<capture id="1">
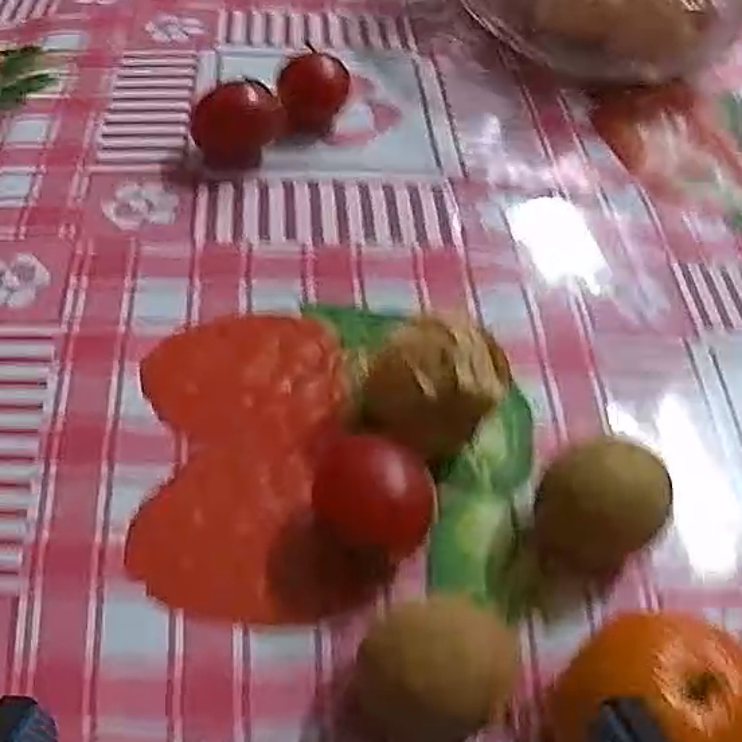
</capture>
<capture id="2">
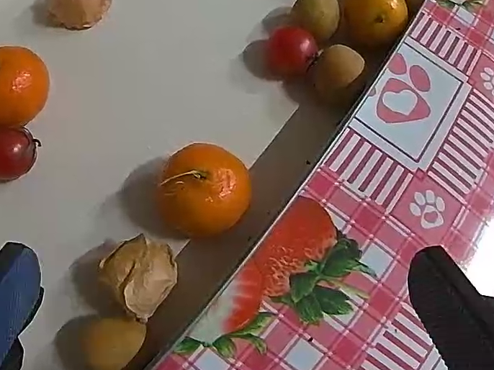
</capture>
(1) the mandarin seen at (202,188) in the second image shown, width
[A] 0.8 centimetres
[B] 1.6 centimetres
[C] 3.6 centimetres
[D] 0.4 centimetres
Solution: C
